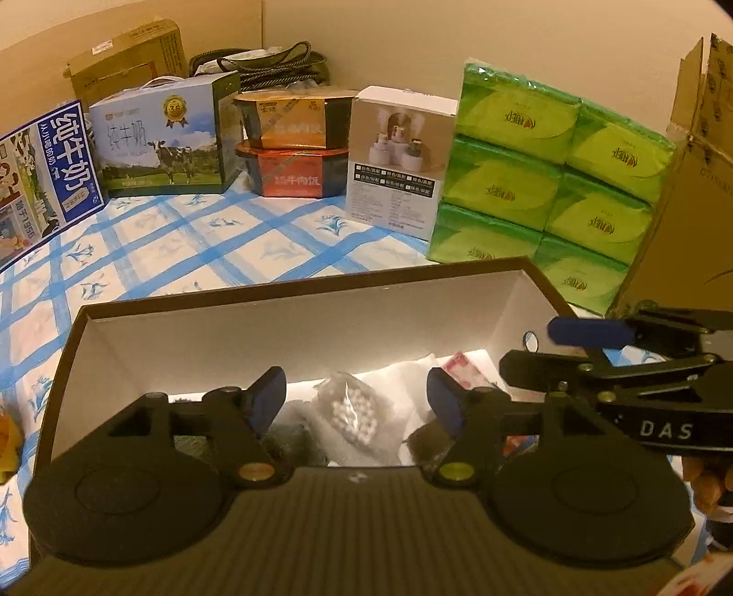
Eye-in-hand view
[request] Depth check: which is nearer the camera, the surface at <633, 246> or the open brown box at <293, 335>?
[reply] The open brown box at <293, 335> is closer.
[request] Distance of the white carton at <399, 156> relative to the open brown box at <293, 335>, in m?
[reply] Somewhere around 0.280 metres.
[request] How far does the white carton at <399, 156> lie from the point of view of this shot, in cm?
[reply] The camera is 40.9 centimetres from the white carton at <399, 156>.
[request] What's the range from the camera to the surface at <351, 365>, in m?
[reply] 0.285 metres from the camera.
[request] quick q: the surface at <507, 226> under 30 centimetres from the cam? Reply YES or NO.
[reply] NO
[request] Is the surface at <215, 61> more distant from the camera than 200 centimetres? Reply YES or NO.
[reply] NO
